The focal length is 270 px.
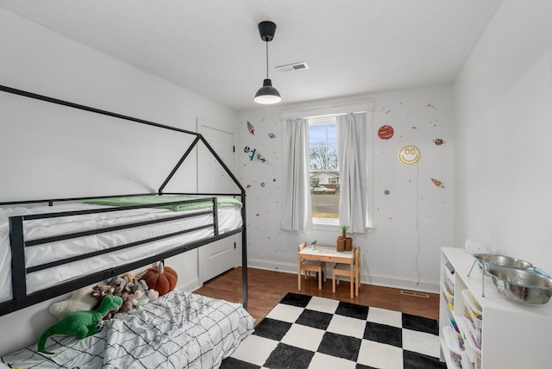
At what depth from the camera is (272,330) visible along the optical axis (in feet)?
7.94

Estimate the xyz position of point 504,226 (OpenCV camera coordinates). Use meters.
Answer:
(1.42, 0.26, 1.71)

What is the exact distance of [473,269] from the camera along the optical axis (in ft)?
5.11

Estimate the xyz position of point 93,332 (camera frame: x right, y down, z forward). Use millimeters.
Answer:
(-1302, 1056, 1959)

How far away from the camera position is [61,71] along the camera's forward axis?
2.05 m

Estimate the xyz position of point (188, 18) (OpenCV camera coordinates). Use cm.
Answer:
(-59, -112, 185)

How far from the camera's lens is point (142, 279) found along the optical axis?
8.46 ft

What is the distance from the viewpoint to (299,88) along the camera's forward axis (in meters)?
3.25

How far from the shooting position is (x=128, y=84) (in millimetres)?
2551

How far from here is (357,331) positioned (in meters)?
2.40

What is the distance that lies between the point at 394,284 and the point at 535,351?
2479 millimetres

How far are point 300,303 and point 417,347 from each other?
1.15 m

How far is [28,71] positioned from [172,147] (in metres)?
1.36

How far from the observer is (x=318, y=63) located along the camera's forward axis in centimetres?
257

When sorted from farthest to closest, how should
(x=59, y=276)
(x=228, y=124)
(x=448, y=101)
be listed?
(x=228, y=124) > (x=448, y=101) > (x=59, y=276)

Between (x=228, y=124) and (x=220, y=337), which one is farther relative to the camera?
(x=228, y=124)

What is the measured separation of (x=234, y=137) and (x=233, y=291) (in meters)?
2.19

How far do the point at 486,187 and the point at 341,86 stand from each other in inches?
72.6

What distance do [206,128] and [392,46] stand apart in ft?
7.64

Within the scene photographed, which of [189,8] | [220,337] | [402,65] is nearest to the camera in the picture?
[189,8]

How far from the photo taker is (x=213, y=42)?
217cm

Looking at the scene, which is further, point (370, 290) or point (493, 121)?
point (370, 290)

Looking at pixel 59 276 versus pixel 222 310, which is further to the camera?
pixel 222 310
